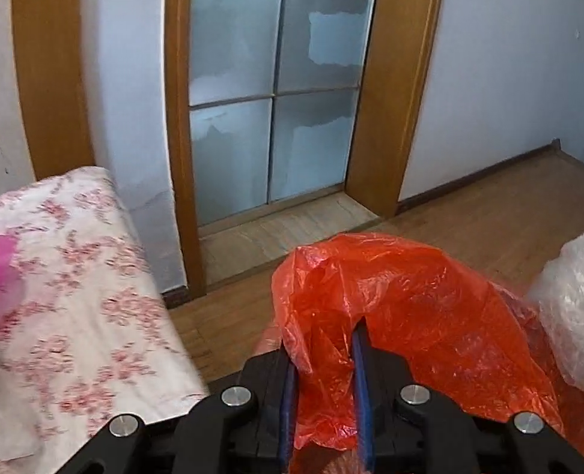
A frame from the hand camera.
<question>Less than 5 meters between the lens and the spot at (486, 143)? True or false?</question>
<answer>true</answer>
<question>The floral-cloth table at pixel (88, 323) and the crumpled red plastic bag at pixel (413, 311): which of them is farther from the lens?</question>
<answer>the floral-cloth table</answer>
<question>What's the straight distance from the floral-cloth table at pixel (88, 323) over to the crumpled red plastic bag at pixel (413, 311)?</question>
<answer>around 0.24 meters</answer>
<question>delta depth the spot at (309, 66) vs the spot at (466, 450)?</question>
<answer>around 1.33 meters</answer>
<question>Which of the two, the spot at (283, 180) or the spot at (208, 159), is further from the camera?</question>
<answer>the spot at (283, 180)</answer>
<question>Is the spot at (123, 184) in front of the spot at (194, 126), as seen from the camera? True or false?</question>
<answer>true</answer>
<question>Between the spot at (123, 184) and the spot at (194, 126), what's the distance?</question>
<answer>around 0.44 meters</answer>
